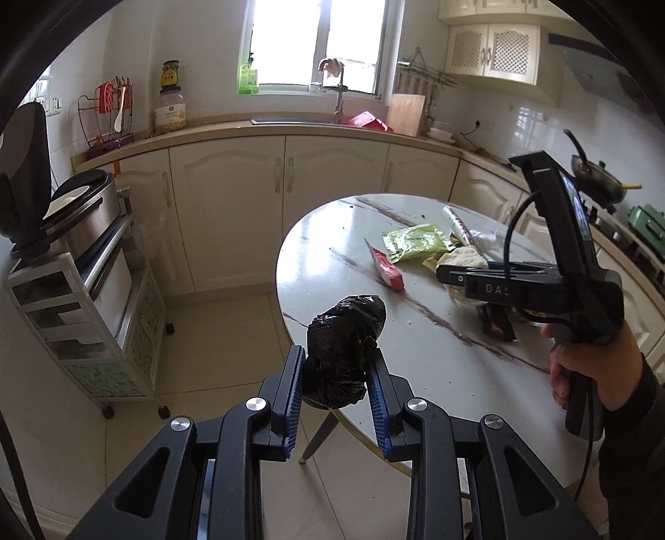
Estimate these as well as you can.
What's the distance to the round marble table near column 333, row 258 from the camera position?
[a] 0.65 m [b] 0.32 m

b

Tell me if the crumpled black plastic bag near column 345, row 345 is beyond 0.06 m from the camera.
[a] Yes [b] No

a

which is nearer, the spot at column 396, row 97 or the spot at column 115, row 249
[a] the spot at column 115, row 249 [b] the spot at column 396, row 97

a

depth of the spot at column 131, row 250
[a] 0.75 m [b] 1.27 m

a

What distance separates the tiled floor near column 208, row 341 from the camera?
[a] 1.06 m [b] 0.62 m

a

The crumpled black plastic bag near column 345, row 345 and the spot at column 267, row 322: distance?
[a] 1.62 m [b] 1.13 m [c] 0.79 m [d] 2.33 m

b

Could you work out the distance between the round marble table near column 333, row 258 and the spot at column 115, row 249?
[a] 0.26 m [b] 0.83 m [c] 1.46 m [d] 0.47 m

b

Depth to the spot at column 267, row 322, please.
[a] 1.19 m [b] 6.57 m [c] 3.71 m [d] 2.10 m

a

